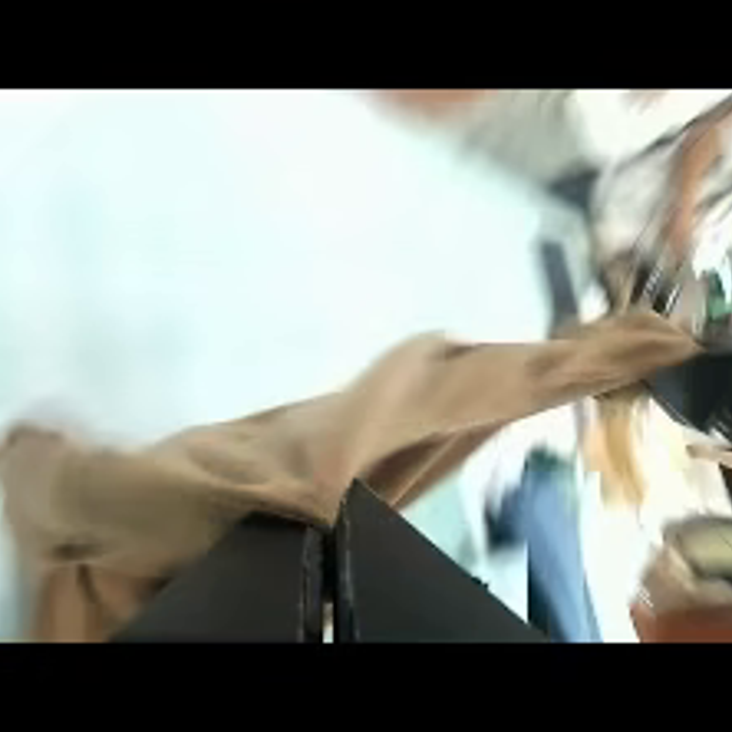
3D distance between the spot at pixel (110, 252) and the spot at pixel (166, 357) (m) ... 0.083
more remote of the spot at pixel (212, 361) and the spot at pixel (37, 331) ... spot at pixel (212, 361)
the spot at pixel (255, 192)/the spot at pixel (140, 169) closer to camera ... spot at pixel (140, 169)
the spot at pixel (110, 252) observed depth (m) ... 0.529
